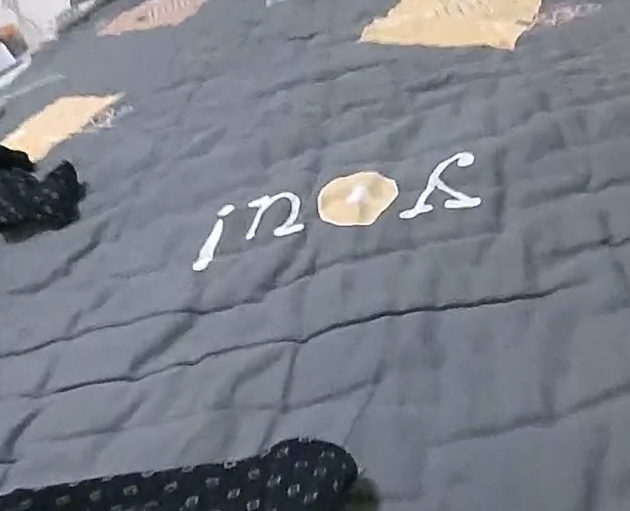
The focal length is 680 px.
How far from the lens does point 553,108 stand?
0.50 meters

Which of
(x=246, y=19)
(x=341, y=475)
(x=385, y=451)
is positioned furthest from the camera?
(x=246, y=19)

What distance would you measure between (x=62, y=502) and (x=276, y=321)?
170 millimetres

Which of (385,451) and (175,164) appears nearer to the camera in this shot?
(385,451)

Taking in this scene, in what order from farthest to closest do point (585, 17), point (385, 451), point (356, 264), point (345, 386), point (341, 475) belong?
1. point (585, 17)
2. point (356, 264)
3. point (345, 386)
4. point (385, 451)
5. point (341, 475)

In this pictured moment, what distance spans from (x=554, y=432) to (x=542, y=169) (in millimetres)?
212

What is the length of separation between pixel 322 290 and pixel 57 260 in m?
0.25

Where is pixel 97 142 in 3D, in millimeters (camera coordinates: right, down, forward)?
(-239, -133, 743)

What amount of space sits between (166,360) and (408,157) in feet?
0.77

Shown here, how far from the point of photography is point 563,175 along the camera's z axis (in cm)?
42.9

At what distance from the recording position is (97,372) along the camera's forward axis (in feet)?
1.32

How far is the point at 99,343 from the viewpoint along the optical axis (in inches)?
16.78

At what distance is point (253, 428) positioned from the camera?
1.090 ft

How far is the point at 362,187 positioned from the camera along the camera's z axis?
1.580ft

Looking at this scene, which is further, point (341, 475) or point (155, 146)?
point (155, 146)

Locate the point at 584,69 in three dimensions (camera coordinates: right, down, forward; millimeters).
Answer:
(237, -168, 551)

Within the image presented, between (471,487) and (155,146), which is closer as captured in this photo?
(471,487)

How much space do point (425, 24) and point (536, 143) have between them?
34.8cm

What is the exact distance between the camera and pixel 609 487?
9.83 inches

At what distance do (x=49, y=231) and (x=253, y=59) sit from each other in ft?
1.20

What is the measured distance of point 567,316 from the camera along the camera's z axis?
33.4 cm

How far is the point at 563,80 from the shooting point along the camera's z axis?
1.778 feet

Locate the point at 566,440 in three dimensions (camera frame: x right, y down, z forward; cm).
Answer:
(11.1, 7.4, 27.5)
